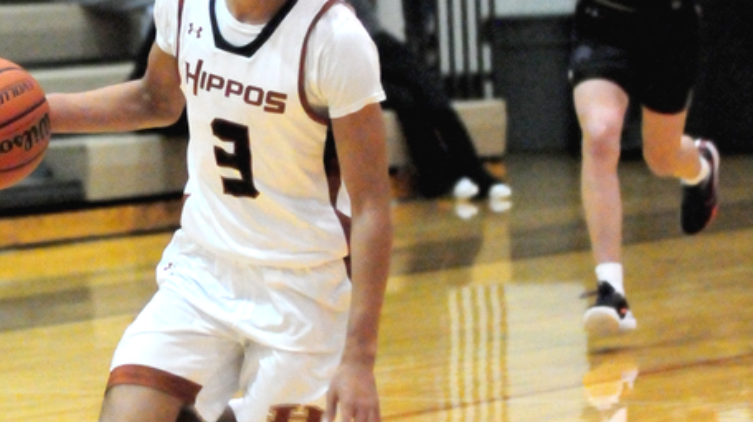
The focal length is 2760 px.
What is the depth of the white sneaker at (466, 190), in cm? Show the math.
Edges: (451, 188), (479, 188)
Real span across the view: about 16.5 cm
Span in pixels = 479 - 451 = 28 px
Depth = focal length * real span / span in pixels = 2760 * 16.5 / 28 = 1626.4 cm
